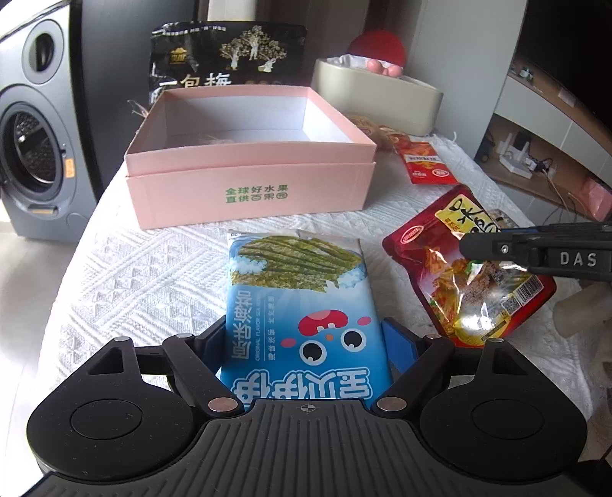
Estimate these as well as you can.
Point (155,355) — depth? 8.4 cm
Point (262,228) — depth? 22.7 cm
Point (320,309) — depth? 14.0 cm
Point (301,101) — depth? 34.7 cm
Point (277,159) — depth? 20.1 cm
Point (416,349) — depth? 9.8 cm
